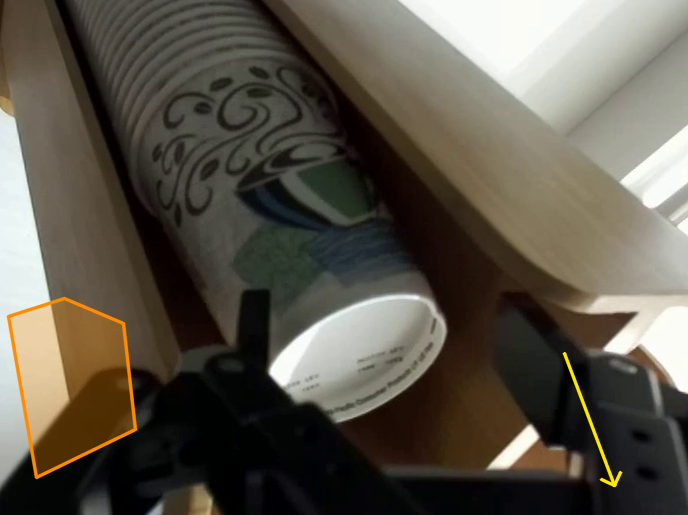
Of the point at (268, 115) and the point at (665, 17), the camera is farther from the point at (665, 17).
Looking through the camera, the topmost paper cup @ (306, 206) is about 21.3 centimeters away.
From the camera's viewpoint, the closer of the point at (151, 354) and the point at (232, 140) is the point at (151, 354).
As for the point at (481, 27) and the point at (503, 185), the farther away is the point at (481, 27).
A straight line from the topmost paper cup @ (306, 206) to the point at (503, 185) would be 6.2 centimeters long.
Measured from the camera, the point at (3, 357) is 71.1 centimeters away.
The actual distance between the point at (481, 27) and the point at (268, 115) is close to 56.4 centimeters.
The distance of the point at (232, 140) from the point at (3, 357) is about 62.1 centimeters.
